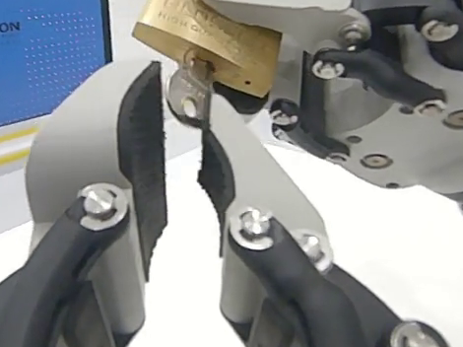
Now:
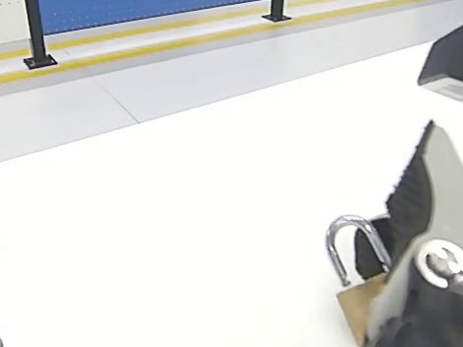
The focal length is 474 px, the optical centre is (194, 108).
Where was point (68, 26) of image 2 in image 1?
out of view
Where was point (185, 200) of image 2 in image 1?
out of view
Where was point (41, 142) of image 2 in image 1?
out of view
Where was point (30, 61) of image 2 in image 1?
out of view
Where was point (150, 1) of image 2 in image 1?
out of view
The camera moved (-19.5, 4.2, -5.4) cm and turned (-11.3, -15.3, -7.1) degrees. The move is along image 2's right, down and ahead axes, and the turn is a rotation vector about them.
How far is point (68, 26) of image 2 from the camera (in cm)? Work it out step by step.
Same point in image 1: out of view, so can't triangulate
Estimated depth ≈ 226.7 cm
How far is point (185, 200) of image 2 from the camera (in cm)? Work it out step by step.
Same point in image 1: out of view, so can't triangulate
Estimated depth ≈ 42.2 cm
